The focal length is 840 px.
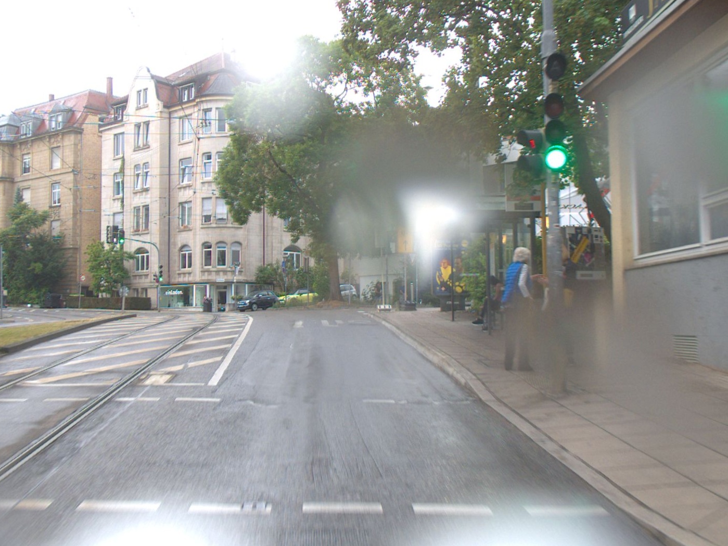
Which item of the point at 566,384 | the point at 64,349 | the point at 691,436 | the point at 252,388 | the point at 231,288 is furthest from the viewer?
the point at 231,288

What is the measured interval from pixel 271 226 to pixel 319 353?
59542mm

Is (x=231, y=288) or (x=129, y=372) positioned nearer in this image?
(x=129, y=372)

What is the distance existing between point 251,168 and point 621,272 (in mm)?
39836

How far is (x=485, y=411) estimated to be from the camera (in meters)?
9.26

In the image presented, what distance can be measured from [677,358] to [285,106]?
3796cm

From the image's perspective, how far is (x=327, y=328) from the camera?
68.0ft

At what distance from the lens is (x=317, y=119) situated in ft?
154

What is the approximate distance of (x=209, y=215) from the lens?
7155cm

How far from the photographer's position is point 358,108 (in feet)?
155

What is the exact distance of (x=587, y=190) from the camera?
58.1 feet

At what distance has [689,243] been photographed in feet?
42.6

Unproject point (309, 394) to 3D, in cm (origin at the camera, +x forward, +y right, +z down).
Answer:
(1041, -67, 143)

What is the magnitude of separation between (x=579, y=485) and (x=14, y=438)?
5.16 metres

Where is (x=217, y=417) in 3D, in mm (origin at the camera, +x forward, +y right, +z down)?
(8868, -1553, 1460)

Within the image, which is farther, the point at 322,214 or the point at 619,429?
the point at 322,214

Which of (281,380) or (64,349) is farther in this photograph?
(64,349)

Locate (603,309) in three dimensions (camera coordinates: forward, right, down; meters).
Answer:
(16.97, 4.74, 0.68)

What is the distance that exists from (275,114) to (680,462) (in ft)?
139

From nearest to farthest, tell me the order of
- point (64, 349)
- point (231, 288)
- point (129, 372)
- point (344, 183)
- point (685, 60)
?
point (685, 60) → point (129, 372) → point (64, 349) → point (344, 183) → point (231, 288)

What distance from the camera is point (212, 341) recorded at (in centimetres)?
1695

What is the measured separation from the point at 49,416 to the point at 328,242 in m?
39.9

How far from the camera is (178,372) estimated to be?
12150 millimetres
